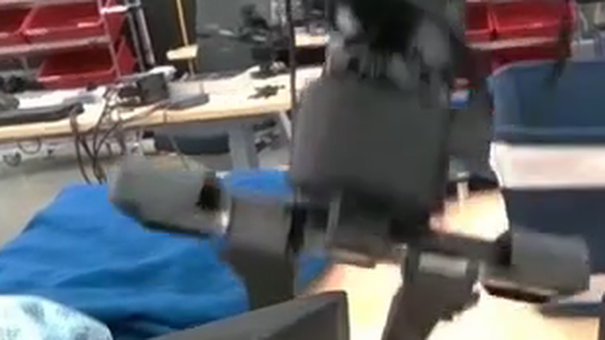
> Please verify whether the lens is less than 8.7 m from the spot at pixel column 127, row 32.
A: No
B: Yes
B
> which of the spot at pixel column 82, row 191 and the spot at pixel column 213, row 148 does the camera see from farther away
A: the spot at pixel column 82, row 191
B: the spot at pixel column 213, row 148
B
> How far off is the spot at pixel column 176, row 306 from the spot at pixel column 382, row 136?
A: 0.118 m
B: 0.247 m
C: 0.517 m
B
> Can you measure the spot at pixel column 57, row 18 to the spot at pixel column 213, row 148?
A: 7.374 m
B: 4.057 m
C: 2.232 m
C
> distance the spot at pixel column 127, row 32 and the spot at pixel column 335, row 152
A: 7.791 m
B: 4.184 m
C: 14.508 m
B
